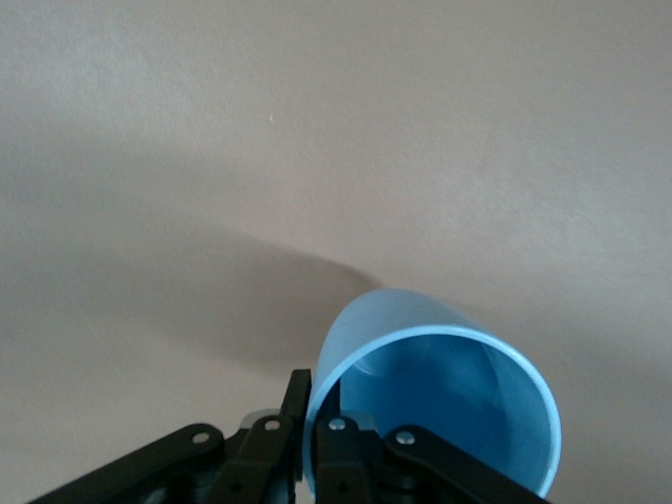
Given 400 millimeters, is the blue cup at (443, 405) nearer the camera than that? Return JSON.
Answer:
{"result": true}
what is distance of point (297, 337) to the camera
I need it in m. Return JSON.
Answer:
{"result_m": 0.240}
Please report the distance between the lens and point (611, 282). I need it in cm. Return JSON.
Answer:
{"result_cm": 24.1}
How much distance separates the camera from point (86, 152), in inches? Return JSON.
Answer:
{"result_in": 8.8}
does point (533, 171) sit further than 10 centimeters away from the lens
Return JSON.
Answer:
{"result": true}
